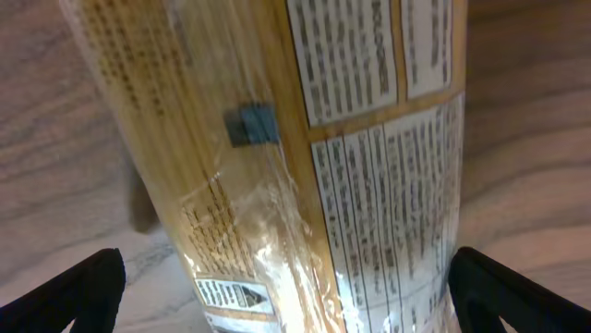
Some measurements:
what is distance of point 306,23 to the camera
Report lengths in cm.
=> 4.8cm, roughly.
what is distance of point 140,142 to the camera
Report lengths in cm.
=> 6.6cm, roughly.
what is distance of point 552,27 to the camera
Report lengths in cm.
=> 7.9cm, roughly.
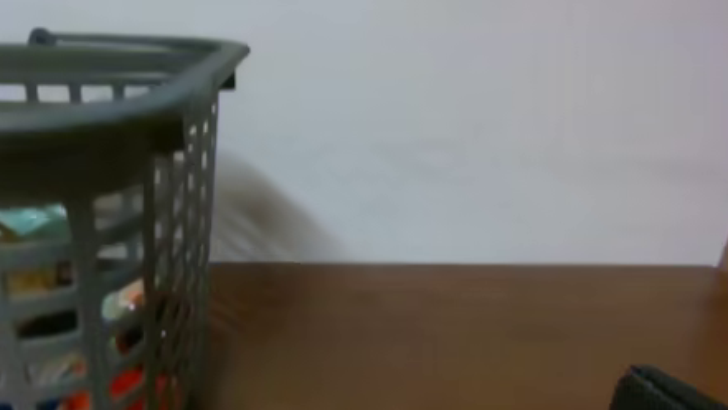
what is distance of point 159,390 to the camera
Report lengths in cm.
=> 27.6cm, roughly.
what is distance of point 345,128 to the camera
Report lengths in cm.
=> 61.8cm, roughly.
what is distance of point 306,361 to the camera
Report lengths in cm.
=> 49.2cm, roughly.
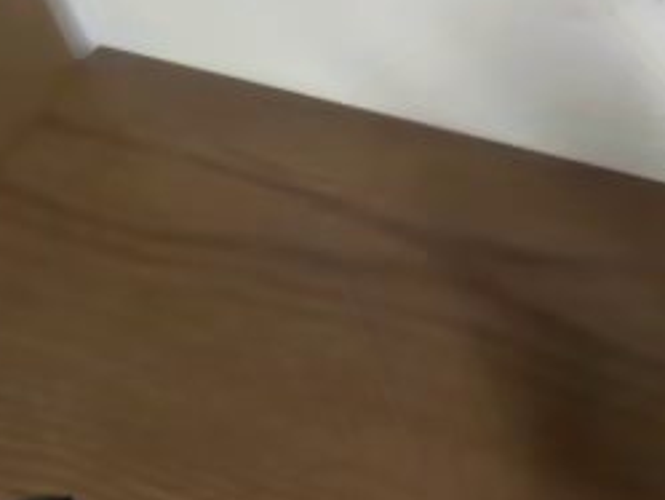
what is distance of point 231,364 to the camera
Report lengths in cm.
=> 52.3cm, roughly.
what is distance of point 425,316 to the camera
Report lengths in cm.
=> 51.9cm, roughly.
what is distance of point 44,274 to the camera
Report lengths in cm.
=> 58.3cm, roughly.
